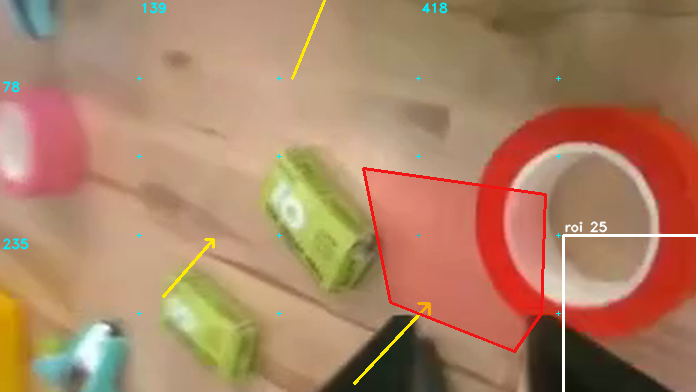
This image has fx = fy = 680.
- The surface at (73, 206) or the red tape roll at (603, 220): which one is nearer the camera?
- The red tape roll at (603, 220)
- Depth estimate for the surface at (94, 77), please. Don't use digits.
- Fifteen inches
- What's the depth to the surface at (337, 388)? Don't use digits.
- Three inches
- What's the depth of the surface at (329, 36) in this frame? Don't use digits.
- Ten inches
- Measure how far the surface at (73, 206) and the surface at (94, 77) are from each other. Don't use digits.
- Three inches
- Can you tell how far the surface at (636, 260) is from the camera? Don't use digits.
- Seven inches
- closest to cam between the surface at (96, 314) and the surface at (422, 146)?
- The surface at (422, 146)
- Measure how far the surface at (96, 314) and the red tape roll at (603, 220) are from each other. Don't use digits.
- Twelve inches
